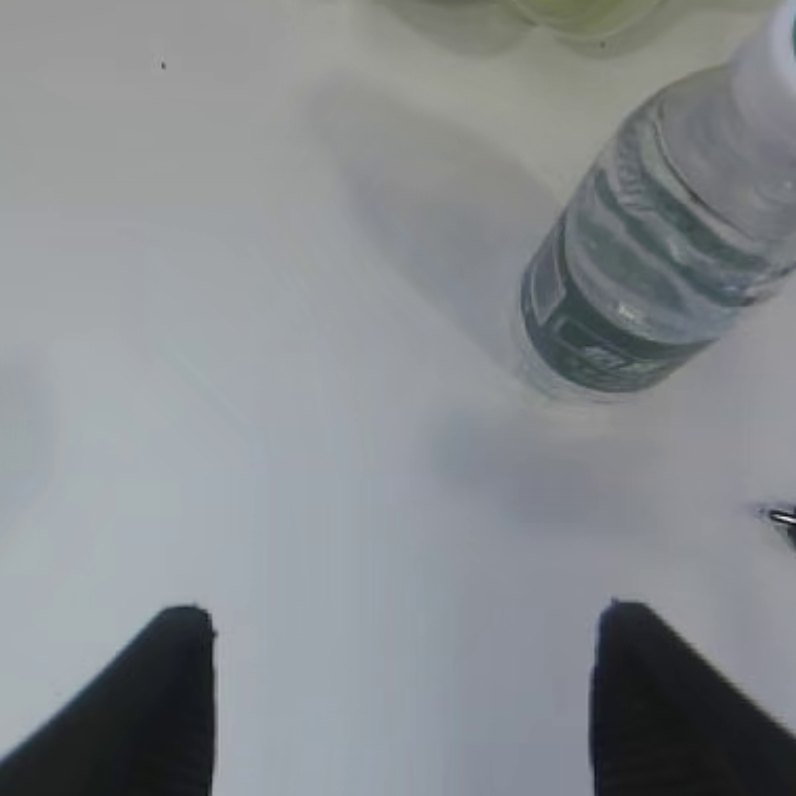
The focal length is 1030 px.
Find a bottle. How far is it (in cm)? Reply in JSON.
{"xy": [713, 190], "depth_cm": 22.9}
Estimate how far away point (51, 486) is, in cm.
32.8
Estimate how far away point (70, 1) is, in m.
0.37
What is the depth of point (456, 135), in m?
0.38
